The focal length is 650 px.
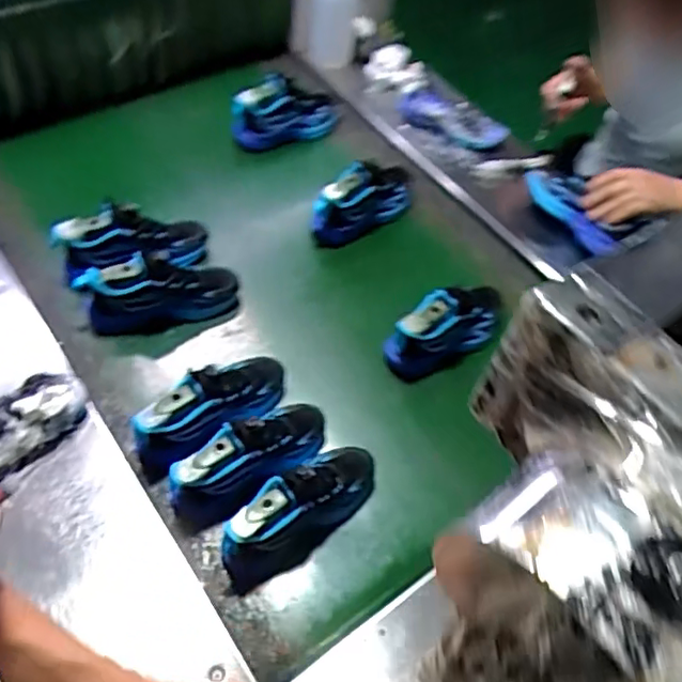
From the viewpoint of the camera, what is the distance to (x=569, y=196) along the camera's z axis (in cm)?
133.2

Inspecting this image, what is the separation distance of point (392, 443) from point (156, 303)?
452 mm

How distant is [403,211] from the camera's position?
1360mm

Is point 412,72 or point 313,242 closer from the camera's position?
point 313,242

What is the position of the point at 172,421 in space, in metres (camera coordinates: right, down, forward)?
(-0.230, 0.110, 0.889)

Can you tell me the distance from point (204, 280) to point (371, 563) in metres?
0.531

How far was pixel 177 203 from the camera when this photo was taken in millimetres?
1283

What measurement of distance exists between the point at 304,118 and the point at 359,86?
0.453 meters

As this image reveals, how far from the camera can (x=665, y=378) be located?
0.262 meters

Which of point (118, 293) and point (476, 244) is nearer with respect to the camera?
point (118, 293)

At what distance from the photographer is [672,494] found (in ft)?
0.785

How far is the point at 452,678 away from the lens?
322 mm

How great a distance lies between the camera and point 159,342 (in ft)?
3.623

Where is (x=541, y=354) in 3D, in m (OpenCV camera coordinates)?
(0.089, 0.006, 0.287)

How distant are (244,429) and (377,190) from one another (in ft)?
2.126

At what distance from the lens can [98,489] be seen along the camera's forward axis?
0.892 metres

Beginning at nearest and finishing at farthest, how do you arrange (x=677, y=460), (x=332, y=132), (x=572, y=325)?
(x=677, y=460)
(x=572, y=325)
(x=332, y=132)

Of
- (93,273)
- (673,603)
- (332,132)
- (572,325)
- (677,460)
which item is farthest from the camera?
(332,132)

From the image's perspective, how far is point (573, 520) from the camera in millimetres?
236

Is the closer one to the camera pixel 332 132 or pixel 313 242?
pixel 313 242

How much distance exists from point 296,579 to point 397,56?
1.732 m

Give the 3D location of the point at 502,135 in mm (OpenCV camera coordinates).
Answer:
(378, -481, 1521)

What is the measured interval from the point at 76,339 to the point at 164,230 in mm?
235
